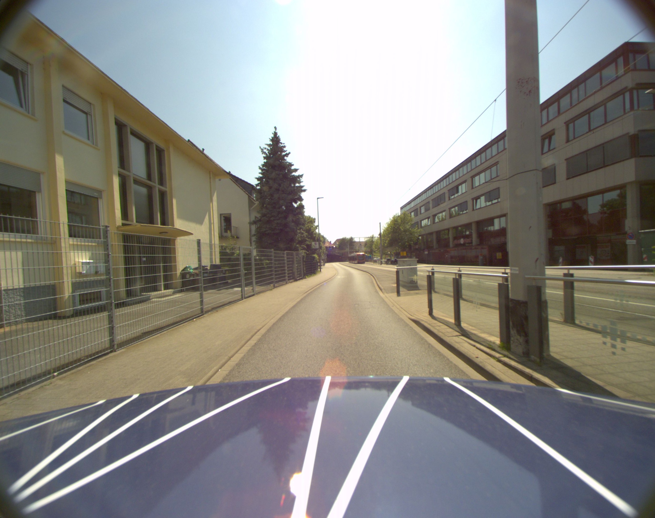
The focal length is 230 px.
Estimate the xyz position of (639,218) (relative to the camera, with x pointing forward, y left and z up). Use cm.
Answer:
(1859, -2511, 349)

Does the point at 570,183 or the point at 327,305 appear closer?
the point at 327,305

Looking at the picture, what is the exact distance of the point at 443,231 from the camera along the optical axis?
164 ft

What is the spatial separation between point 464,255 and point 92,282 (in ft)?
144

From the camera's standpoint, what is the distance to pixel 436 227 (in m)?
51.0

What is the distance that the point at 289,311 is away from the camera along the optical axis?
7.74 metres

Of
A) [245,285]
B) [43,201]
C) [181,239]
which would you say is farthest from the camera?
[181,239]

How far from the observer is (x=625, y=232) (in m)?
18.5

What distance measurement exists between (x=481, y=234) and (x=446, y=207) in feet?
35.5

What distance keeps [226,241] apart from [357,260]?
48.4m

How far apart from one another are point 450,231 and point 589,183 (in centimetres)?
2514

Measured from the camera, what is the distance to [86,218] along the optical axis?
7.66 meters

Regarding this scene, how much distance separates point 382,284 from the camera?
14.5m

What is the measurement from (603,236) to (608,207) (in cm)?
631

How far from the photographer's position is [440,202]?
48.1 meters

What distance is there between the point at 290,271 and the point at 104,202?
38.8 ft

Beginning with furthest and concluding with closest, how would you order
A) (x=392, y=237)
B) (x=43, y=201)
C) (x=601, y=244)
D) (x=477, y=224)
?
(x=392, y=237)
(x=477, y=224)
(x=601, y=244)
(x=43, y=201)

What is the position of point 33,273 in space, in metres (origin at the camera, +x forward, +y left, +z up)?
(5.70, 7.32, -0.30)

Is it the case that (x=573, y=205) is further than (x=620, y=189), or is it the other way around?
(x=573, y=205)

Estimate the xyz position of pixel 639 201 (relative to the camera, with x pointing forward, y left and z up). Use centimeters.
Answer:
(1855, -2510, 482)

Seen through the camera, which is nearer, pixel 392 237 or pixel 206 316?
pixel 206 316

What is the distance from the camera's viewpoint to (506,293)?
122 inches

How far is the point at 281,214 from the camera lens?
18.5m
